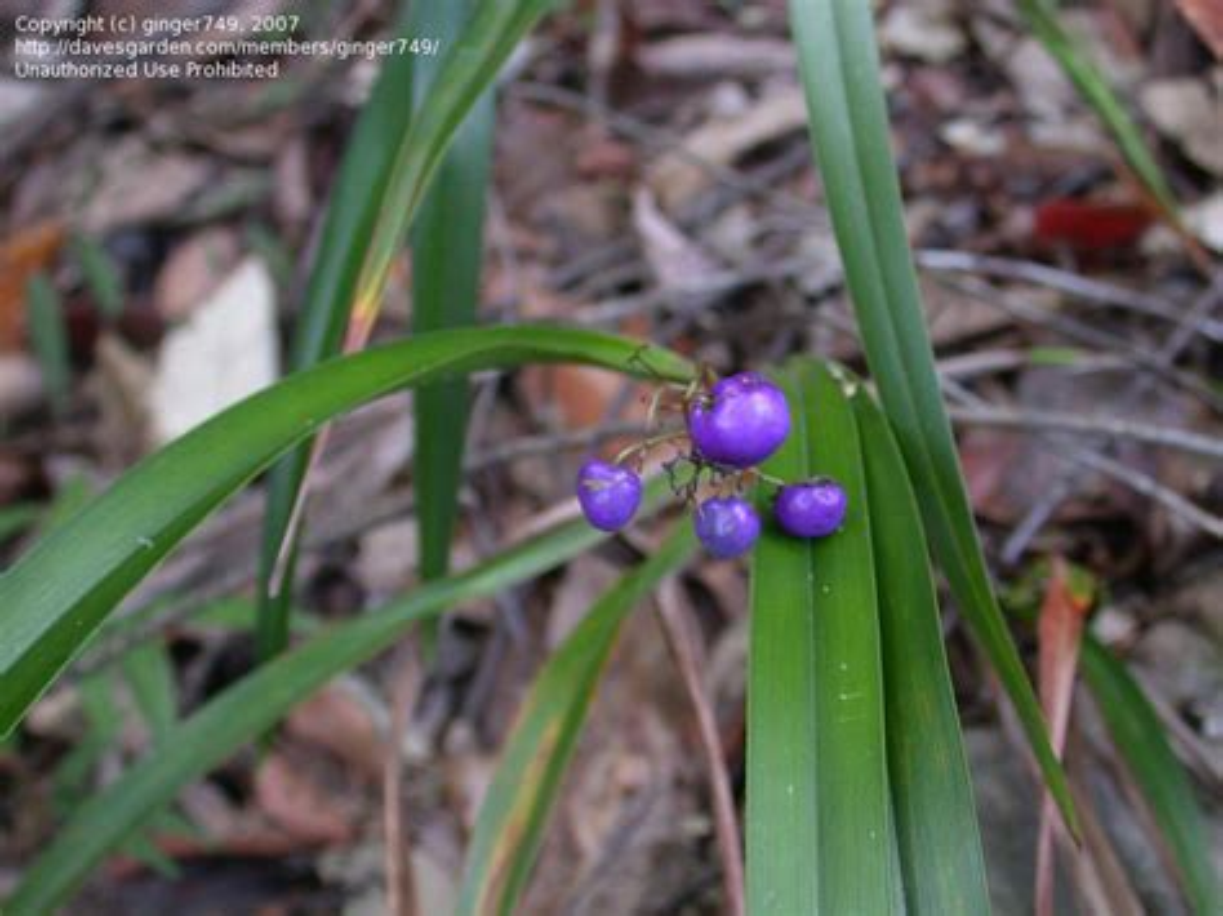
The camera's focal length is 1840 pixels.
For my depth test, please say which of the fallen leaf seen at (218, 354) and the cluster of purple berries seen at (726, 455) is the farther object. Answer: the fallen leaf
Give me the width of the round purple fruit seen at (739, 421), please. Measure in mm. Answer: 12 millimeters
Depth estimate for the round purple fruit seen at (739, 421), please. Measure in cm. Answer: 21.8 centimeters
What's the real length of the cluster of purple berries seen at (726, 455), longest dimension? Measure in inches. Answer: 1.2 inches
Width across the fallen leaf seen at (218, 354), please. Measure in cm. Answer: 2.1 centimeters
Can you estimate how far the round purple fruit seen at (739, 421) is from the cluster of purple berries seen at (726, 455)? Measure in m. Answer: 0.005 meters
